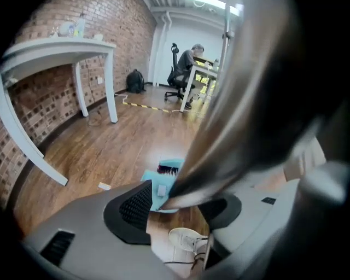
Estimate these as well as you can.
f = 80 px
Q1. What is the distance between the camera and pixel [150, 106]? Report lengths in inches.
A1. roughly 48.9 inches

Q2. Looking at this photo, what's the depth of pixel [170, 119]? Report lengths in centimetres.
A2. roughly 109.5 centimetres

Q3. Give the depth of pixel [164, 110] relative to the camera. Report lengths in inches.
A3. roughly 49.8 inches

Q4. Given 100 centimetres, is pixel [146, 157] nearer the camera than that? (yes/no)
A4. yes

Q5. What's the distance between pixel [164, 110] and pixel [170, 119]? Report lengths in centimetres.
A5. roughly 26.9 centimetres

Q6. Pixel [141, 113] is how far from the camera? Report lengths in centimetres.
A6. roughly 103.2 centimetres

